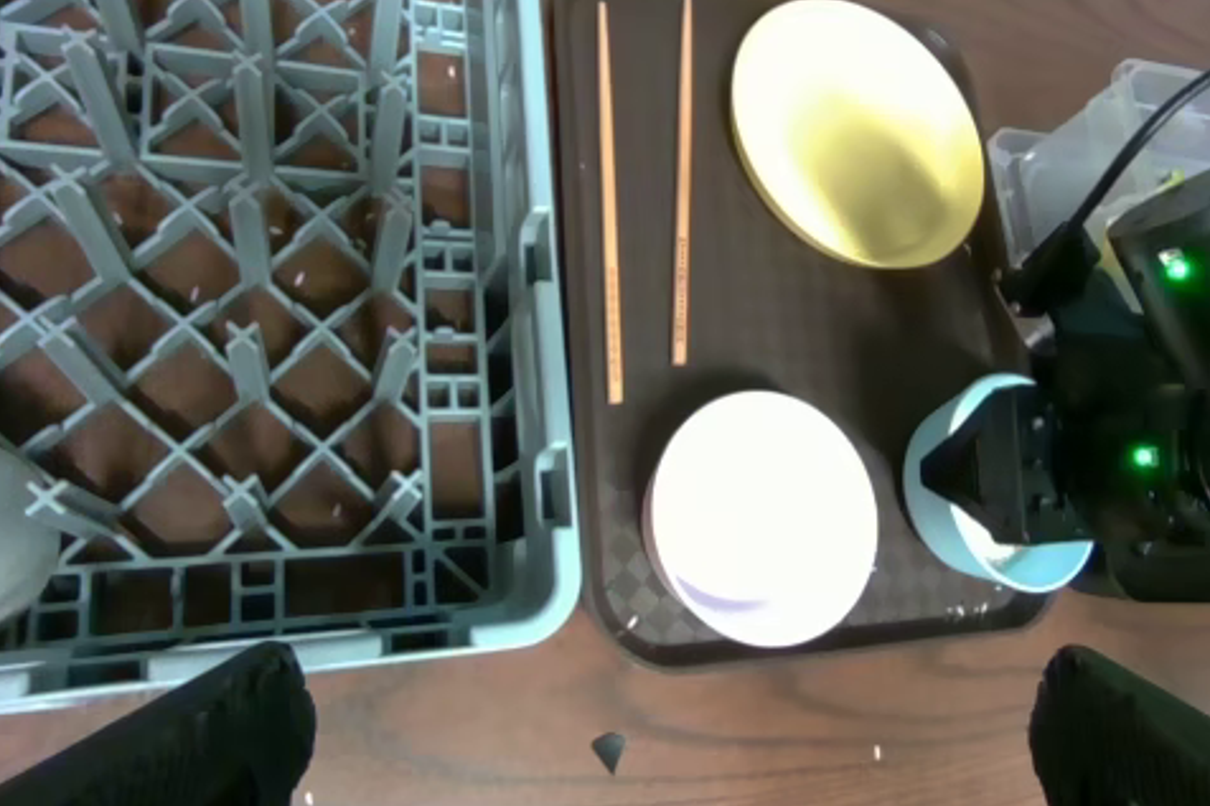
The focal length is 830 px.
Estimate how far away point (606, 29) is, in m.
0.478
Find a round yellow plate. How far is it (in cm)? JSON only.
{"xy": [855, 133], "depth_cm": 52.9}
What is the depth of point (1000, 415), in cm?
34.1
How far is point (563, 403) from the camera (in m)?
0.313
